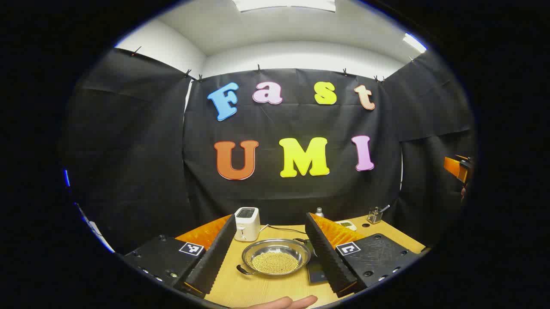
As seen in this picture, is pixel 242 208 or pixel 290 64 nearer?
pixel 242 208

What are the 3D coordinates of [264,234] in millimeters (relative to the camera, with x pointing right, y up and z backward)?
(-51, -492, -655)

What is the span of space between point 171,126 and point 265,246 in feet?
3.354

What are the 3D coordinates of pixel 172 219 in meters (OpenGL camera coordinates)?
(-0.683, -0.478, -0.645)

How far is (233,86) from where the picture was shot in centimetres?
93.8

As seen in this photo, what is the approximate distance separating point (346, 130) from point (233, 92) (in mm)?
941

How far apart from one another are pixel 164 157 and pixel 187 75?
2.901 feet

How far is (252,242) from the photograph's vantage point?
0.569 meters

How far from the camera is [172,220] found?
643mm

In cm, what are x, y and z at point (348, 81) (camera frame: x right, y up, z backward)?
(70.6, 81.6, -96.9)

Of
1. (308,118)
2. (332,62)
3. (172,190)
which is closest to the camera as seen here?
(172,190)

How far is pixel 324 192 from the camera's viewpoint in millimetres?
874

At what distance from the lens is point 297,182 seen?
906 mm

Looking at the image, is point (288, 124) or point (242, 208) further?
point (288, 124)

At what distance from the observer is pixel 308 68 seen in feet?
3.511

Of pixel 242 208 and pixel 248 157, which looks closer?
pixel 242 208

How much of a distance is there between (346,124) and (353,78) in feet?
2.087

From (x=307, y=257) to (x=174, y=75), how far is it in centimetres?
158.2

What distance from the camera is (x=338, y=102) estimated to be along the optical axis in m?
0.955

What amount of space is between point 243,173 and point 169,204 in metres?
0.588

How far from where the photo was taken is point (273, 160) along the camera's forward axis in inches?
36.13

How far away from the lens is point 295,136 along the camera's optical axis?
932mm

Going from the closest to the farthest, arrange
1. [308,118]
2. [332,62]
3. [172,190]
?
[172,190] < [308,118] < [332,62]
